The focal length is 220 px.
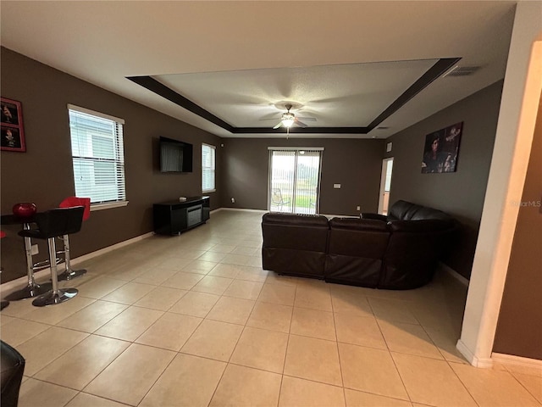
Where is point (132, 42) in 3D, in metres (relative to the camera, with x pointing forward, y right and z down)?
(2.19, -1.37, -1.59)

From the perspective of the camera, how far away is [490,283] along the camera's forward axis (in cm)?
157

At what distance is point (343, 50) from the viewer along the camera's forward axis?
2217mm

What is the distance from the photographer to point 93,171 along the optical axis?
3398 mm

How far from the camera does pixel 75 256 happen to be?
125 inches

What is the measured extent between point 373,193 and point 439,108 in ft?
11.7

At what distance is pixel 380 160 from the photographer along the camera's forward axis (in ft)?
22.7

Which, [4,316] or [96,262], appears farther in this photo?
[96,262]

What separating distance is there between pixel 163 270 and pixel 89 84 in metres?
2.90

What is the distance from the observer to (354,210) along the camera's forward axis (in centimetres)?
726

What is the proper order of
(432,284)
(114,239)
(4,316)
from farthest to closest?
(114,239) > (432,284) > (4,316)

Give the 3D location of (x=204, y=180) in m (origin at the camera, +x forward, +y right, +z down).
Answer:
(6.88, -2.07, -0.72)

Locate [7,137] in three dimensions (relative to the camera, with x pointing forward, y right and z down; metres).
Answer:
(2.40, -2.86, -0.71)

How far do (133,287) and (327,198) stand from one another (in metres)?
6.01

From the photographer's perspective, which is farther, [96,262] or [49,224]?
[96,262]

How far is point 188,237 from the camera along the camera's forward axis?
4660 millimetres

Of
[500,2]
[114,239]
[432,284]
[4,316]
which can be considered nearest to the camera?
[500,2]

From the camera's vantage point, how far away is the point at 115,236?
3818 mm

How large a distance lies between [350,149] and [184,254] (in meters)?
5.78

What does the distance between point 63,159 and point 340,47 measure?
12.1 feet

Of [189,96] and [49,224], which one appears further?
[189,96]

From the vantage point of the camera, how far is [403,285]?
2.69m

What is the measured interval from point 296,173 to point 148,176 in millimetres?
4500
